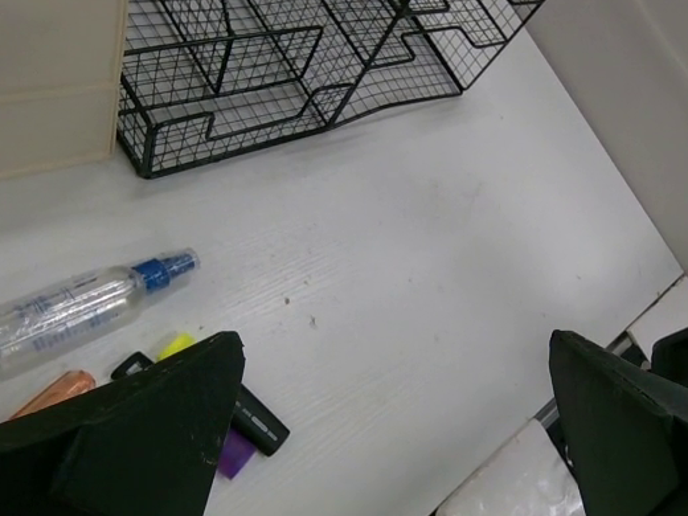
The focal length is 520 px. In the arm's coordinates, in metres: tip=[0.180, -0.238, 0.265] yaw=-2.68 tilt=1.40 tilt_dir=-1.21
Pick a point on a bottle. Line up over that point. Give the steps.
Bottle: pixel (48, 323)
Going straight down, the gripper lands at: (215, 462)
Error right in the image ≈ -0.116 m
Error up in the image ≈ 0.073 m
Image right, in the arm's axes = (cos(yaw), sin(yaw)) = (cos(-2.68), sin(-2.68)) = (-0.895, -0.445)
Image up, in the arm's axes = (-sin(yaw), cos(yaw)) = (0.445, -0.895)
Move = error right × image right + error up × image up = -0.116 × (-0.895, -0.445) + 0.073 × (0.445, -0.895) = (0.136, -0.014) m
Goal = tip + move = (0.180, -0.238) + (0.136, -0.014) = (0.316, -0.252) m
Length of the move = √(0.136² + (-0.014)²) = 0.137 m
Already lined up (within 0.02 m)? 0.137 ≥ 0.02, so no
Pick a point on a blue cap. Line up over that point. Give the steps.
Blue cap: pixel (158, 271)
Going straight down, the gripper lands at: (215, 462)
Error right in the image ≈ -0.062 m
Error up in the image ≈ 0.117 m
Image right, in the arm's axes = (cos(yaw), sin(yaw)) = (cos(-2.68), sin(-2.68)) = (-0.895, -0.445)
Image up, in the arm's axes = (-sin(yaw), cos(yaw)) = (0.445, -0.895)
Move = error right × image right + error up × image up = -0.062 × (-0.895, -0.445) + 0.117 × (0.445, -0.895) = (0.108, -0.077) m
Goal = tip + move = (0.180, -0.238) + (0.108, -0.077) = (0.288, -0.315) m
Length of the move = √(0.108² + (-0.077)²) = 0.133 m
Already lined up (within 0.02 m)? 0.133 ≥ 0.02, so no
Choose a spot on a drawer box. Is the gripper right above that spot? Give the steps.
Drawer box: pixel (54, 39)
Going straight down, the gripper lands at: (215, 462)
Error right in the image ≈ -0.139 m
Error up in the image ≈ 0.189 m
Image right, in the arm's axes = (cos(yaw), sin(yaw)) = (cos(-2.68), sin(-2.68)) = (-0.895, -0.445)
Image up, in the arm's axes = (-sin(yaw), cos(yaw)) = (0.445, -0.895)
Move = error right × image right + error up × image up = -0.139 × (-0.895, -0.445) + 0.189 × (0.445, -0.895) = (0.209, -0.107) m
Goal = tip + move = (0.180, -0.238) + (0.209, -0.107) = (0.389, -0.345) m
Length of the move = √(0.209² + (-0.107)²) = 0.235 m
Lined up (within 0.02 m)? 0.235 ≥ 0.02, so no
